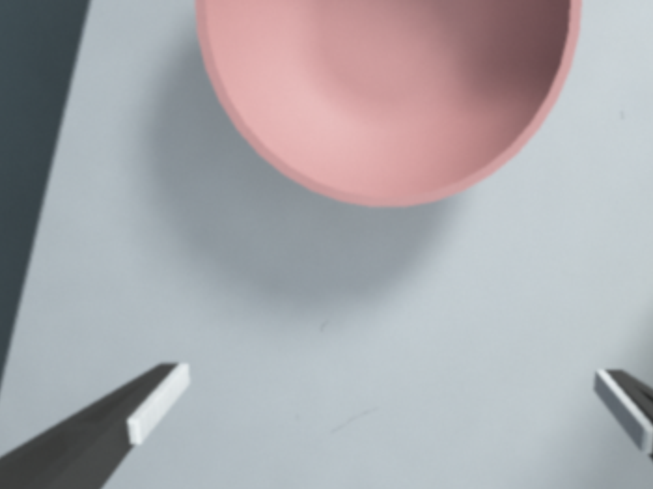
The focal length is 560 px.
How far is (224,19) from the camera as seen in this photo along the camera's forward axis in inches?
6.57

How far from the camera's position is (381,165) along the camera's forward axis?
0.583ft

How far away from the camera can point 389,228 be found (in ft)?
0.648

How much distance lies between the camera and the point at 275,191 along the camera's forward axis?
19.9 cm

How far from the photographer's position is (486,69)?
0.175 metres

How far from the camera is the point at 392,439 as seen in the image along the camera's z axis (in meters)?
0.216

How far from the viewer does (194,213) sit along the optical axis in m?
0.205

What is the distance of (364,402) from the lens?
0.213 metres

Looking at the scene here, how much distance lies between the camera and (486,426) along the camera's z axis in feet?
0.689
